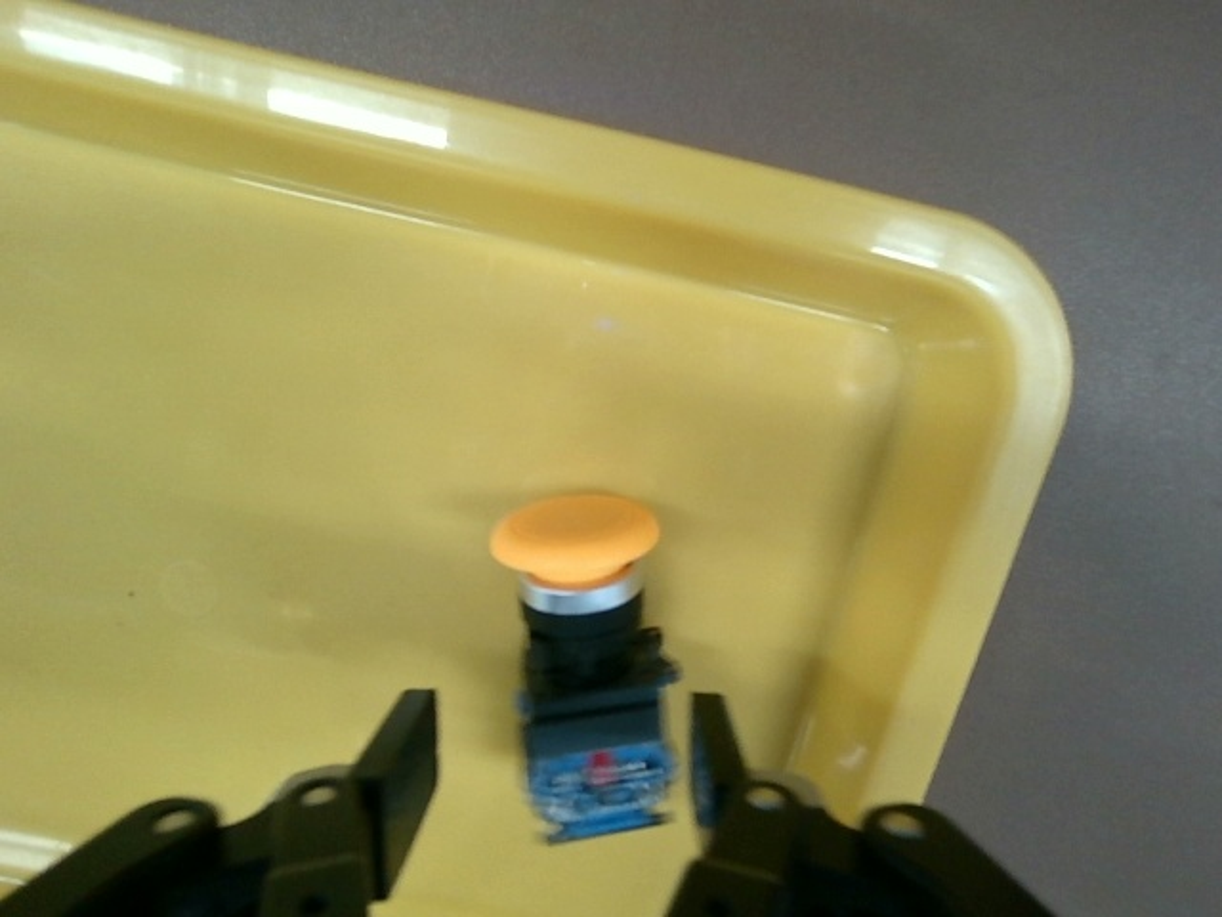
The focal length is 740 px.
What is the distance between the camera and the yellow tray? about 181mm
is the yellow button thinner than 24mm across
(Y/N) N
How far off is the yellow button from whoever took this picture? about 168mm
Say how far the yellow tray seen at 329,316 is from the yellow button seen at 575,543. about 83mm
